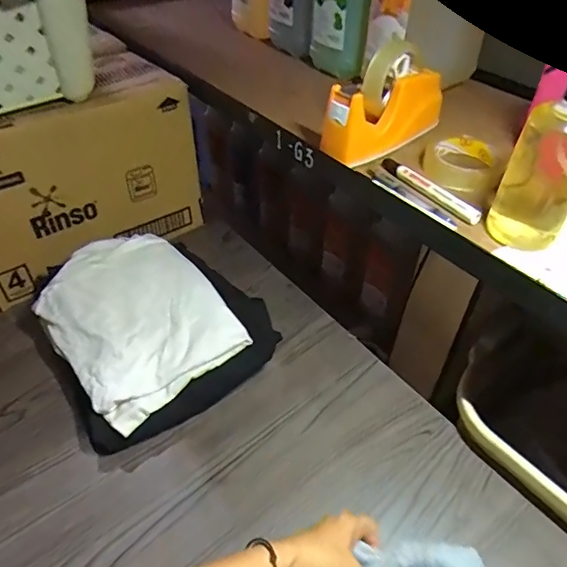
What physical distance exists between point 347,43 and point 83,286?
0.56 metres

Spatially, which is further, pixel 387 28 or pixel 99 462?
pixel 387 28

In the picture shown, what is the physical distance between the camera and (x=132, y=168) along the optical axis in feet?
2.60

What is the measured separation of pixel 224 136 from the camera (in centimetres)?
129.7

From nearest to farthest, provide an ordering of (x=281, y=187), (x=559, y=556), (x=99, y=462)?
(x=559, y=556)
(x=99, y=462)
(x=281, y=187)

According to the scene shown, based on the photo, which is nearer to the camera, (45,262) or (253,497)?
(253,497)

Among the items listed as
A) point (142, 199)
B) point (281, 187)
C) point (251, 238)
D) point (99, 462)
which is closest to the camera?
point (99, 462)

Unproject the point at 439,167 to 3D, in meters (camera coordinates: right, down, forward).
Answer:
(0.195, -0.145, 0.595)

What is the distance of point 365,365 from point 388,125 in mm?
342

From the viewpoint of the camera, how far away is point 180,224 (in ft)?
3.06

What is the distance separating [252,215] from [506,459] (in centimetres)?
91.5

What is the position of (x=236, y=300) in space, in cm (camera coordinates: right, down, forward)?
(-6.7, 2.5, 67.6)

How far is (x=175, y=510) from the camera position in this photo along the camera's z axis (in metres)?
0.57

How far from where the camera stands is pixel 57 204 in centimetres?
74.8

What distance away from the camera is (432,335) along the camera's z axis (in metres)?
0.76

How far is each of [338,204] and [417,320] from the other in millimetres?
322

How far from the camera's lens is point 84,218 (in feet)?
2.58

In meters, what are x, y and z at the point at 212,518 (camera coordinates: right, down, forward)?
(-0.084, 0.278, 0.563)

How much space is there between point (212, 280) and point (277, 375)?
17.4 centimetres

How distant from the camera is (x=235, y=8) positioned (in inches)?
37.24

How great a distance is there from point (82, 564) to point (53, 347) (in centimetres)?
29.8

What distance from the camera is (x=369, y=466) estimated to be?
61.0cm

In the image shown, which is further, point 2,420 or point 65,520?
point 2,420
